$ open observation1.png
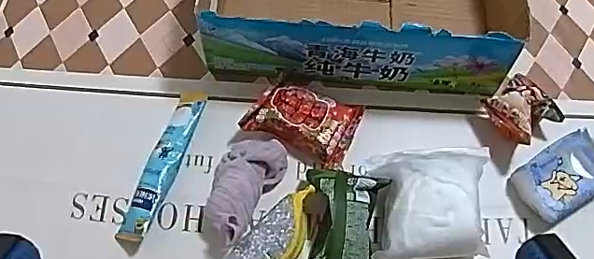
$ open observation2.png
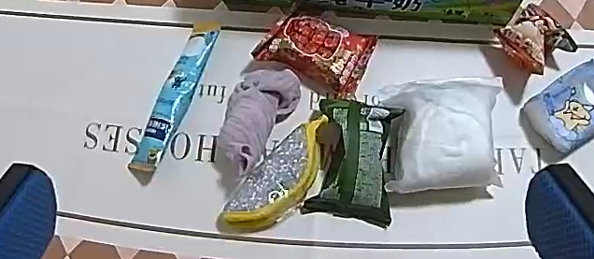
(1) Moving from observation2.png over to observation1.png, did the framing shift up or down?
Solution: up
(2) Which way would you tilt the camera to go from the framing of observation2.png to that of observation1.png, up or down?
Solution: up
